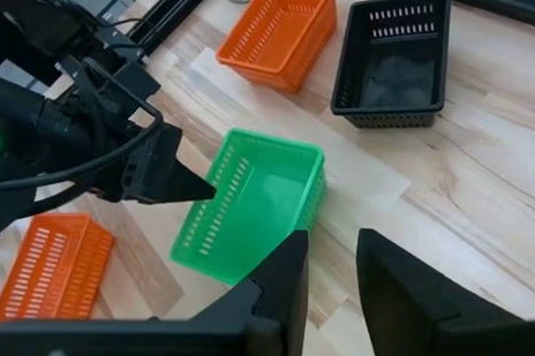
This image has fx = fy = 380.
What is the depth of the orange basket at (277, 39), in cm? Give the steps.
Physical span: about 12.1 cm
Edges: (249, 5), (322, 48)
Span in pixels = sqrt((322 - 249)^2 + (48 - 5)^2) = 85 px
Depth = focal length * physical span / span in pixels = 380 * 12.1 / 85 = 54.1 cm
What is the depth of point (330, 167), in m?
0.441
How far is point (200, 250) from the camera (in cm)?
41.0
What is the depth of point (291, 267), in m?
0.079
